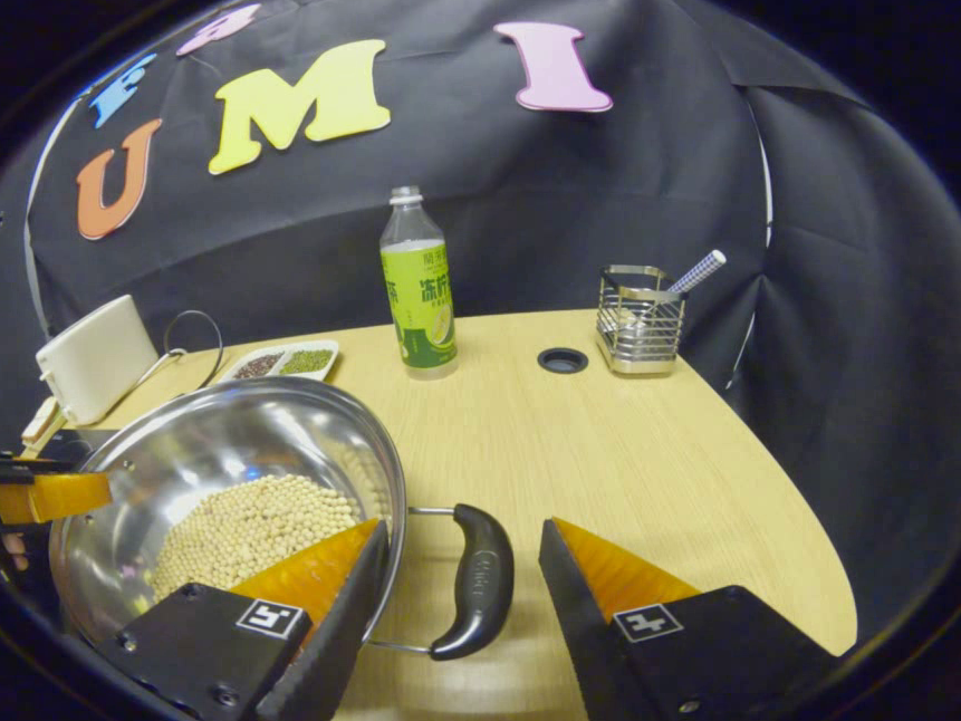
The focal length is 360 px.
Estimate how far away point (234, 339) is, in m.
0.621
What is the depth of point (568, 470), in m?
0.240
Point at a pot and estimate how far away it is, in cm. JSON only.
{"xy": [240, 448], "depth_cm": 23.7}
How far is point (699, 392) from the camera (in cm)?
30.1
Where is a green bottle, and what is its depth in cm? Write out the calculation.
Pixel: (419, 292)
Edges: (384, 281), (449, 273)
Span in the image = sqrt((449 - 384)**2 + (281 - 273)**2) = 65 px
Real span ~ 6.0 cm
Distance from the camera = focal length * real span / span in the image = 360 * 6.0 / 65 = 33.2 cm
